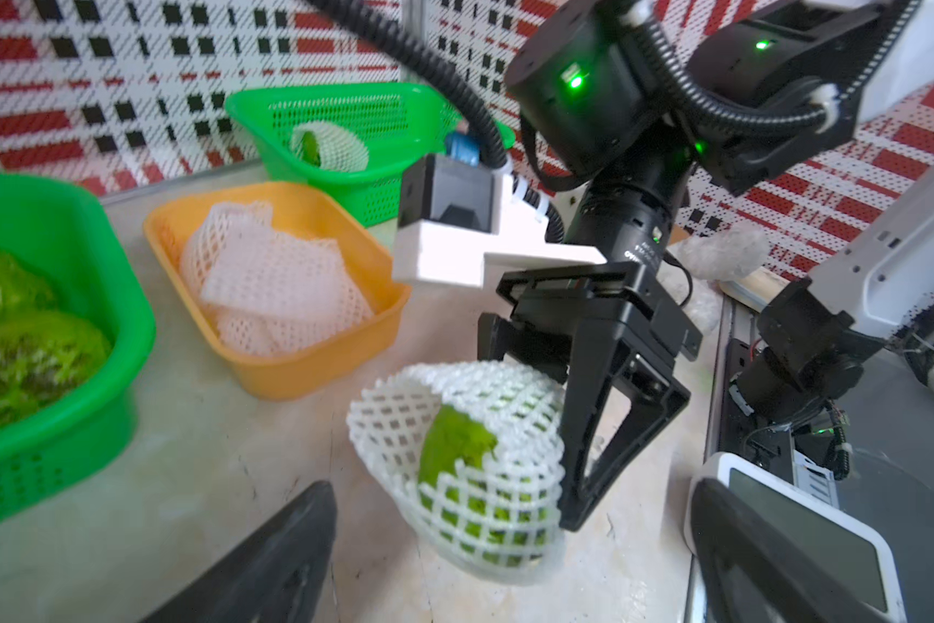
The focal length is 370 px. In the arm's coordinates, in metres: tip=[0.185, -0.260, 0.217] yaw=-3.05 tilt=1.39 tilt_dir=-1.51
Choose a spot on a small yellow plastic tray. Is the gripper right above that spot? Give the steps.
Small yellow plastic tray: at (309, 216)
Spot straight below the gripper: (491, 560)
Offset right in the picture ≈ -0.223 m
Offset up in the picture ≈ 0.359 m
Picture right, in the arm's axes = (cos(yaw), sin(yaw)) = (cos(-3.05), sin(-3.05)) = (-0.996, -0.091)
Picture up, in the arm's axes = (-sin(yaw), cos(yaw)) = (0.091, -0.996)
Move = offset right * picture right + offset up * picture up = -0.223 * (-0.996, -0.091) + 0.359 * (0.091, -0.996) = (0.255, -0.337) m
New position = tip + move = (0.185, -0.260) + (0.255, -0.337) = (0.440, -0.597) m
Length of the move = sqrt(0.255^2 + (-0.337)^2) = 0.423 m
Lined up (within 0.02 m)? 0.423 >= 0.02, so no
